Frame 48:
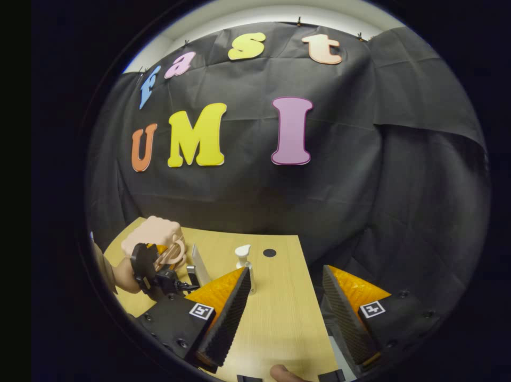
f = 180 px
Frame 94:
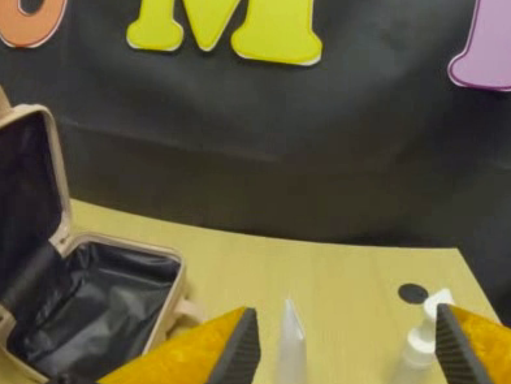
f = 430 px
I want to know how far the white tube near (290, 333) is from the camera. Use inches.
16.6 inches
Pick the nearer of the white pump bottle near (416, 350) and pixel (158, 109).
the white pump bottle near (416, 350)
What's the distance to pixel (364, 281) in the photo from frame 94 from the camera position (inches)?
28.3 inches
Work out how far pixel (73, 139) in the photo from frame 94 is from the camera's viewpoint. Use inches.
31.4 inches
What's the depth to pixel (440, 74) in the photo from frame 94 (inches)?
25.1 inches
